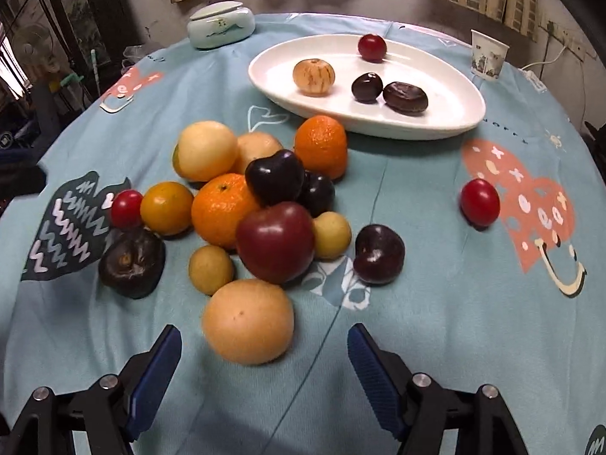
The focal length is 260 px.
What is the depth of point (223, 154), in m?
0.143
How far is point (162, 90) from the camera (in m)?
0.300
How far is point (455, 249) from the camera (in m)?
0.136
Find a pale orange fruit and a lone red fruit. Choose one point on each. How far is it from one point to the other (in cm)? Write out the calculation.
Pale orange fruit: pixel (248, 321), depth: about 11.2 cm
Lone red fruit: pixel (478, 202), depth: about 12.6 cm
Difference in the image plane: about 16.0 cm
Depth difference = 12.6 - 11.2 = 1.4 cm
Straight-line distance = sqrt(difference in the image plane^2 + depth difference^2) = sqrt(16.0^2 + 1.4^2) = 16.1 cm
